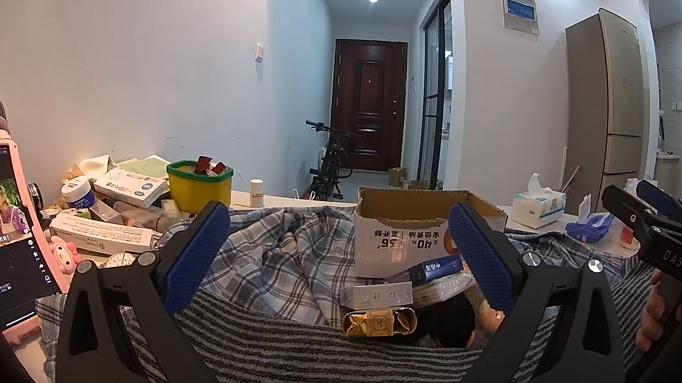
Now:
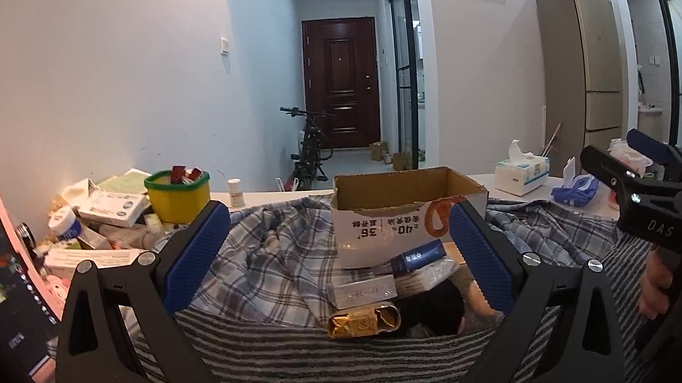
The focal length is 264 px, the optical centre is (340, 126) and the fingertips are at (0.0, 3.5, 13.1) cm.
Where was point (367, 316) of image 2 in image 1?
[384, 316]
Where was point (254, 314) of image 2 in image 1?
[264, 308]
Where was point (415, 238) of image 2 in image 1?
[434, 253]
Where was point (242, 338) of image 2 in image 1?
[251, 327]
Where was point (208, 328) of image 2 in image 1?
[217, 313]
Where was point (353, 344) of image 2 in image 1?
[365, 345]
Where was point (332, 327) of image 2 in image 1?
[347, 325]
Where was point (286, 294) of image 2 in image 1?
[298, 294]
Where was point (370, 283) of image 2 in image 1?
[389, 287]
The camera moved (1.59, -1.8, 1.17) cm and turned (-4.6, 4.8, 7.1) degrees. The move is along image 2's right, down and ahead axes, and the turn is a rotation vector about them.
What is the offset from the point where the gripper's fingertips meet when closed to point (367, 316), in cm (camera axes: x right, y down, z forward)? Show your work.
Same point in image 1: (384, 316)
Lens distortion: too large to triangulate
Depth by eye ~ 15.9 cm
Right of the camera ~ 2.0 cm
Down from the camera ~ 14.3 cm
From the fingertips = (right, down, depth) - fingertips = (2.0, 14.3, 15.9) - (0.0, 3.5, 13.1) = (2.0, 10.8, 2.8) cm
Is that point where the fingertips would close? no
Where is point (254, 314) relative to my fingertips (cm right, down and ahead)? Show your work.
Same point in image 1: (264, 308)
Lens distortion: too large to triangulate
Depth by eye ~ 21.1 cm
Right of the camera ~ -8.9 cm
Down from the camera ~ 19.5 cm
From the fingertips = (right, down, depth) - fingertips = (-8.9, 19.5, 21.1) - (0.0, 3.5, 13.1) = (-8.9, 16.0, 8.0) cm
Is that point where the fingertips would close? no
